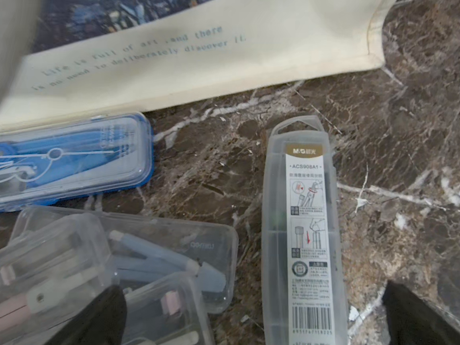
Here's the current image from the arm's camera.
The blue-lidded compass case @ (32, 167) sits 17.6 centimeters from the gripper's fingertips.
